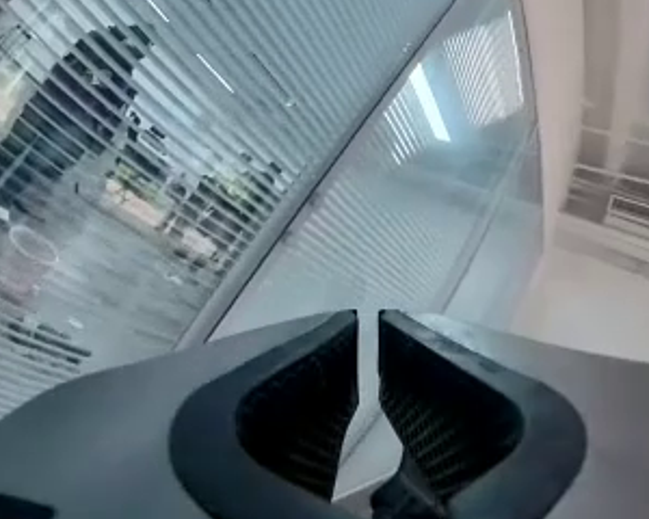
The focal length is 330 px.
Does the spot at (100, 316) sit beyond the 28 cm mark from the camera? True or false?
true

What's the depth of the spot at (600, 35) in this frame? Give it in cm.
around 142.2 cm

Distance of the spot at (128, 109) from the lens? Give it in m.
around 0.374 m

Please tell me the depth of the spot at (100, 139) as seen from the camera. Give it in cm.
around 37.4 cm

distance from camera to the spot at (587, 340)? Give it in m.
around 2.685 m

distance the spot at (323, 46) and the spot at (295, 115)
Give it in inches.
around 5.4 in

